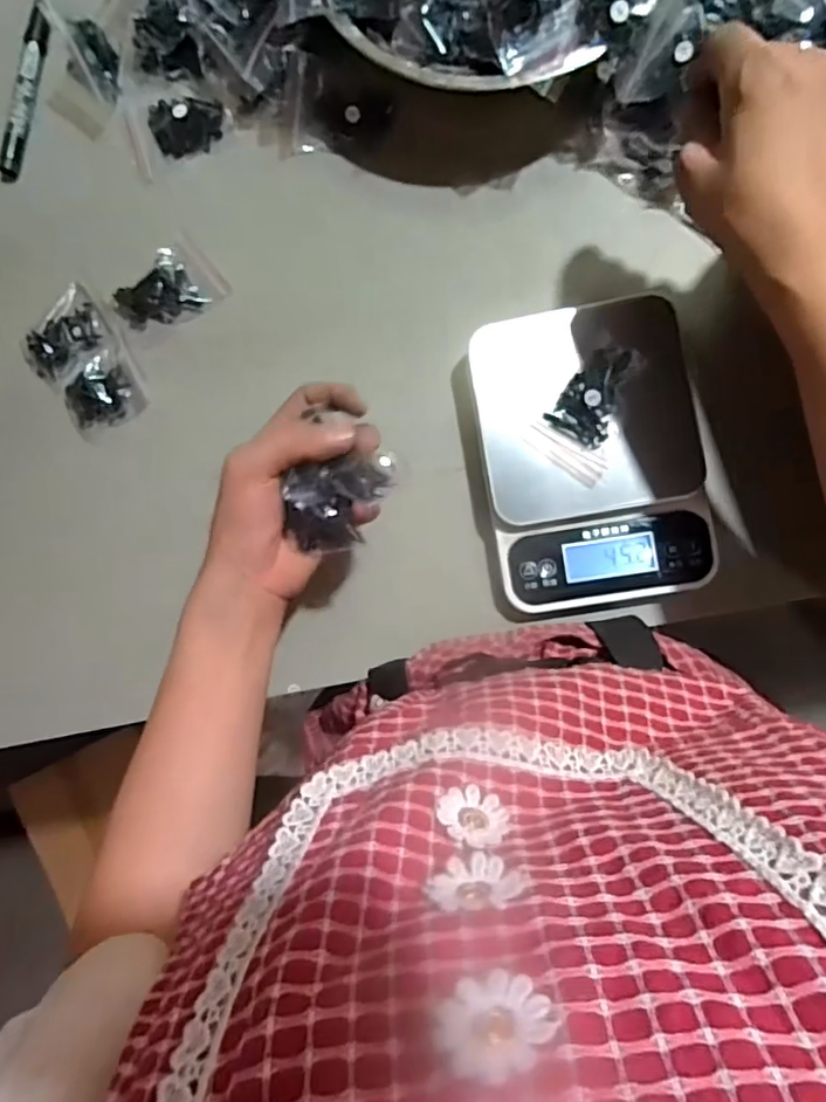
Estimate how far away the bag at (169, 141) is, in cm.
49.5
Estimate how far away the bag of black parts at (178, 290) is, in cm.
48.9
